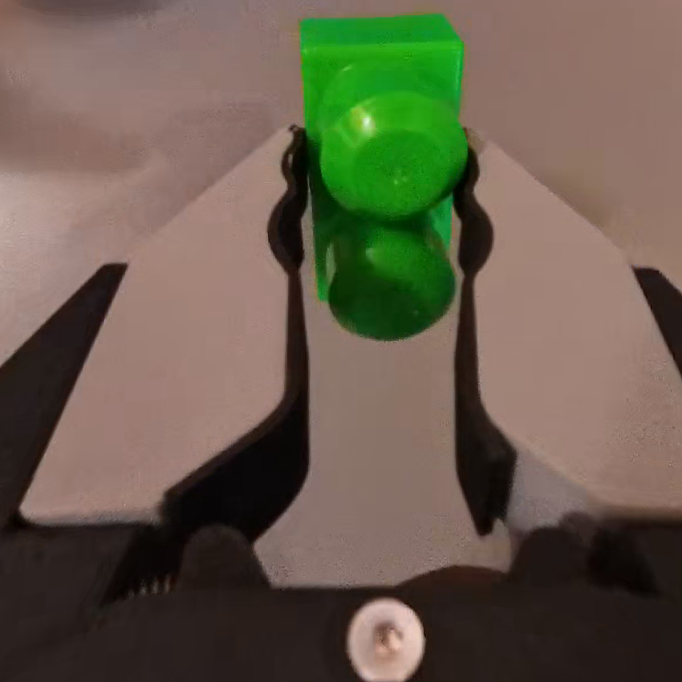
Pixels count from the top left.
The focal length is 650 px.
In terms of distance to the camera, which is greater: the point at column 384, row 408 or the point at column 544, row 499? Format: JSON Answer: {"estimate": "point at column 384, row 408"}
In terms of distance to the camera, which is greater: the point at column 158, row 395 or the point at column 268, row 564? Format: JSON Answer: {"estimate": "point at column 268, row 564"}
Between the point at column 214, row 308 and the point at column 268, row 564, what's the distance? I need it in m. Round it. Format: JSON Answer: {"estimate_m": 0.17}
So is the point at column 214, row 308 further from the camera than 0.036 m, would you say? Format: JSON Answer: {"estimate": true}
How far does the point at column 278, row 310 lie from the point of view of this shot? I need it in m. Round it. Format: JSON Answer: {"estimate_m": 0.09}
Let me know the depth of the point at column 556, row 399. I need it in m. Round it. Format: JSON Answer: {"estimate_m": 0.08}
